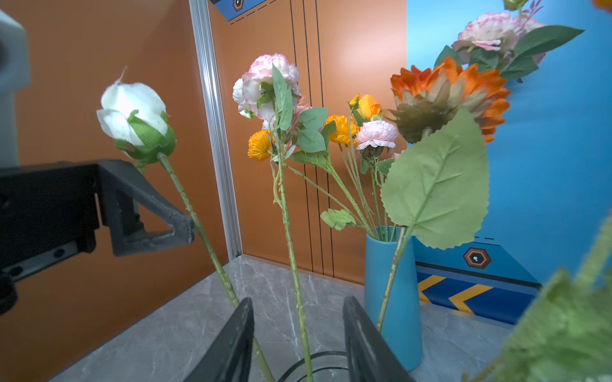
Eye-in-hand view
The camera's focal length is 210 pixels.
The camera is separated from the blue vase seen at column 397, row 297 by 34.0 cm.
Along the optical axis, point column 123, row 55 lies beyond point column 520, row 215 by 13.8 cm.
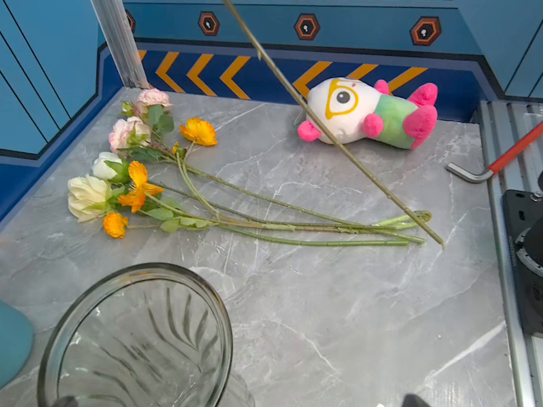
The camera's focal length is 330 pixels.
The camera is separated from point column 516, row 8 by 54.2 cm.
Along the optical axis, the plush toy seen at column 366, row 113 lies beyond point column 542, row 366 by 16.9 cm.
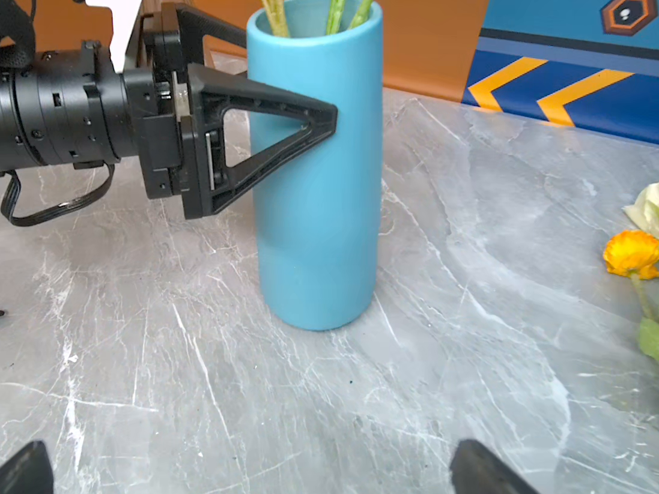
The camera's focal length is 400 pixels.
The camera is separated from point column 626, row 432 by 31.0 cm.
Along the optical axis, point column 448, row 19 lies beyond point column 614, row 311 by 18.4 cm.
